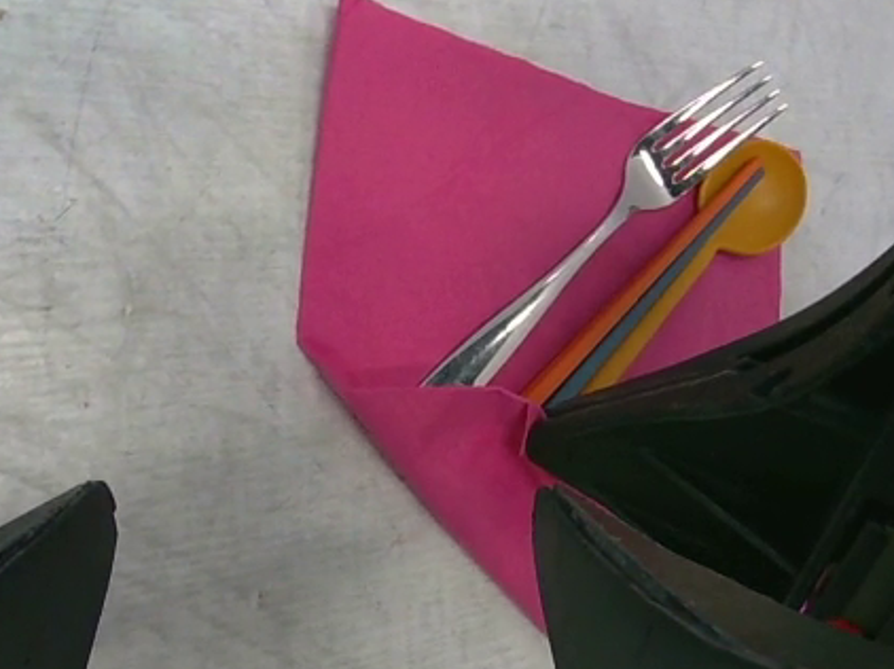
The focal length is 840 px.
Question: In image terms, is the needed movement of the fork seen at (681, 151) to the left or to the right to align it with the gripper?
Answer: Left.

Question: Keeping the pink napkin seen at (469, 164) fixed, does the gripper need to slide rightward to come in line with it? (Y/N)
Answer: Y.

